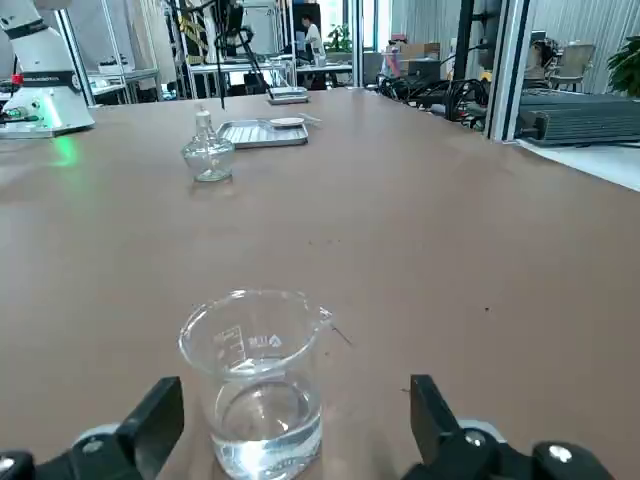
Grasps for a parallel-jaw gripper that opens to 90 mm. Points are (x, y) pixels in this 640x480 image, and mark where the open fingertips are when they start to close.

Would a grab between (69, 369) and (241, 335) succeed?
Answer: No

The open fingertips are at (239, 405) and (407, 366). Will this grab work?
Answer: No

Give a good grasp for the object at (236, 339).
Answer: [[169, 380], [342, 346]]

